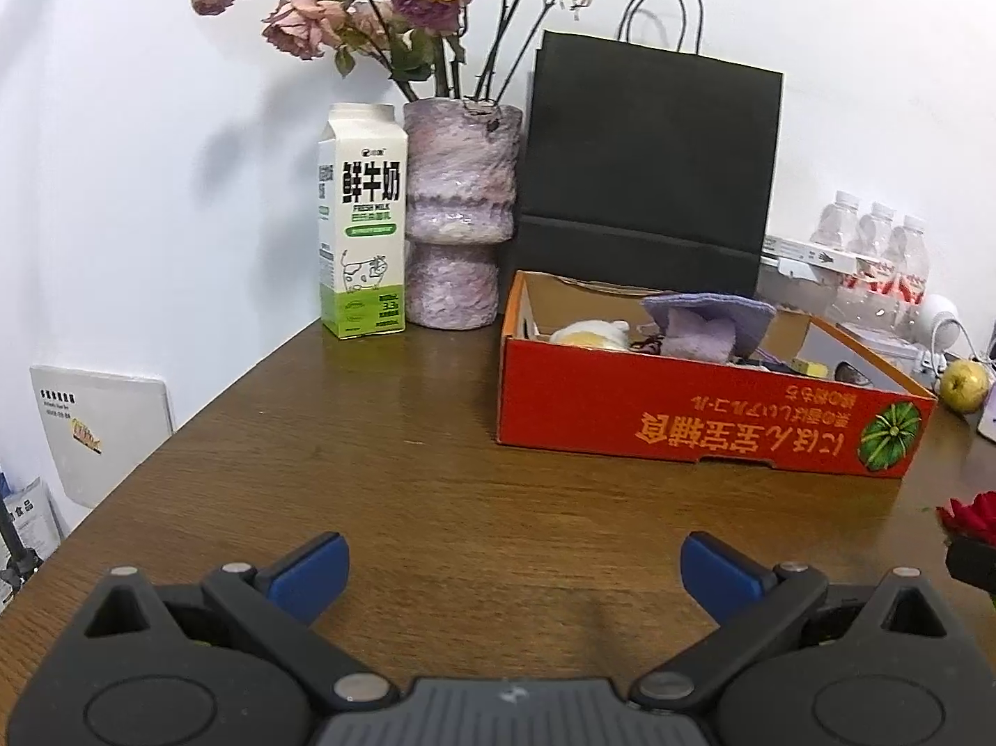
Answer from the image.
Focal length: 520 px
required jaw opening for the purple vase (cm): 11
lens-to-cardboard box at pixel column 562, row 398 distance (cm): 31
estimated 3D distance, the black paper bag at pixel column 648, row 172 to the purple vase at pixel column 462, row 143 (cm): 18
